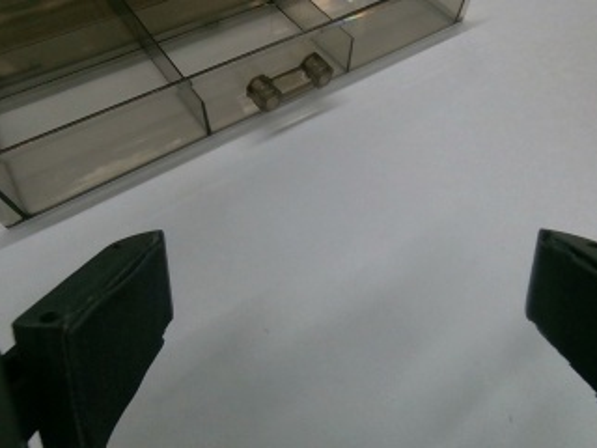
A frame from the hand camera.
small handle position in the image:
[288, 83]
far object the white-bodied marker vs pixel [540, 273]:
No white-bodied marker in view.
